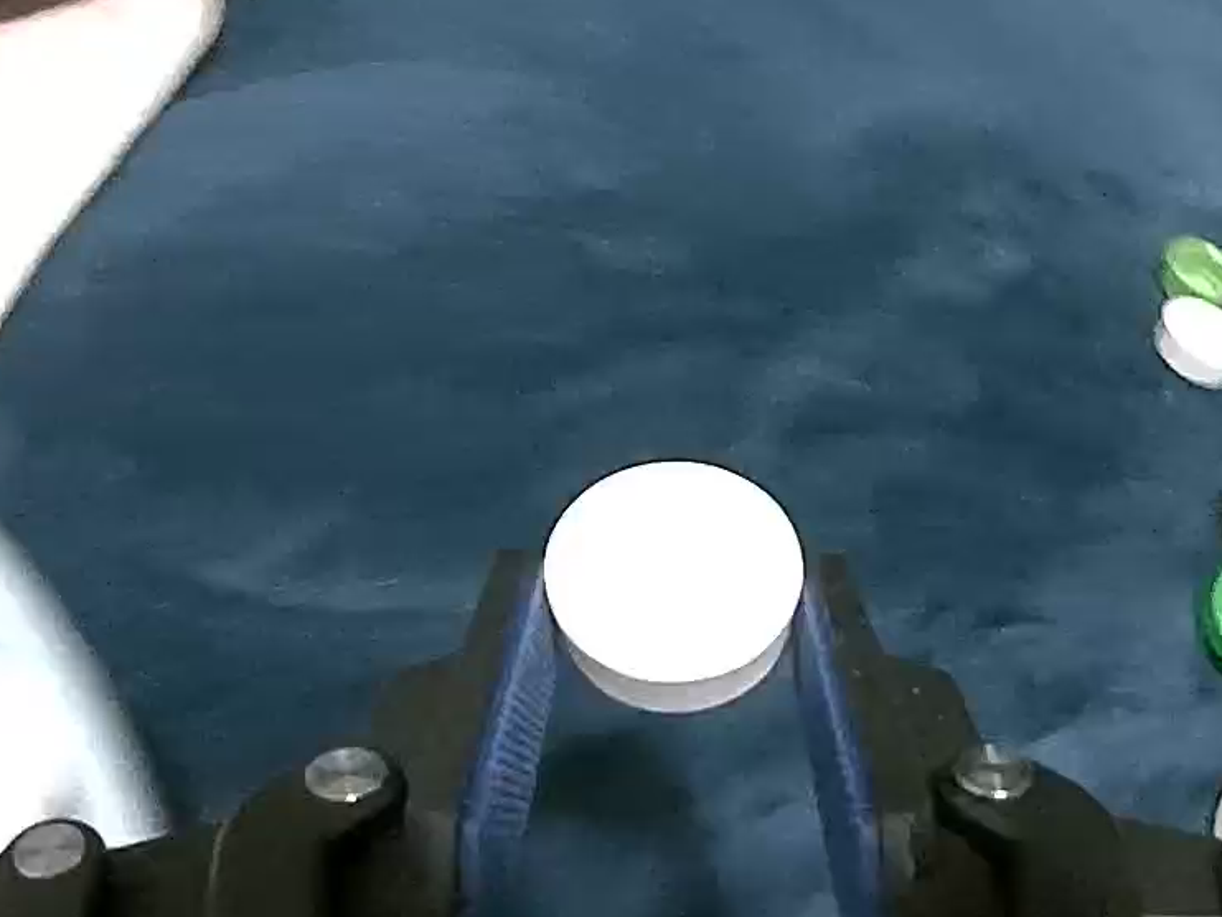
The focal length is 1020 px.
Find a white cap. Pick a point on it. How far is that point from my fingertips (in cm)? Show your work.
Where the fingertips would meet: at (682, 594), depth ≈ 13.1 cm
White cap: at (673, 573), depth ≈ 11.8 cm
Forward = object depth − fingertip depth = 11.8 − 13.1 = -1.3 cm
Right of the fingertips ≈ -0.1 cm
Down from the fingertips ≈ -0.6 cm
Distance = √(forward² + right² + down²) = √((-1.3)² + (-0.1)² + (-0.6)²) = 1.4 cm
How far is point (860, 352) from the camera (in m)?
0.293
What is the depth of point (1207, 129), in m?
0.398
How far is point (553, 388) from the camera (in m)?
0.277
